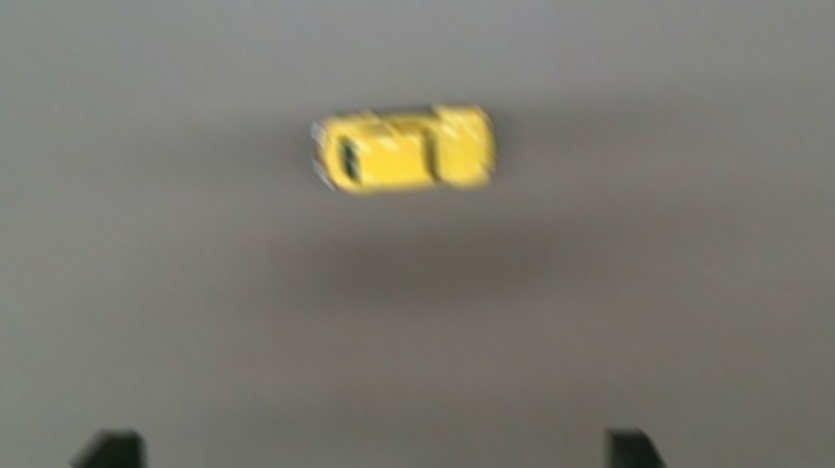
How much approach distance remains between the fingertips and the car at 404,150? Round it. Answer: 31 centimeters
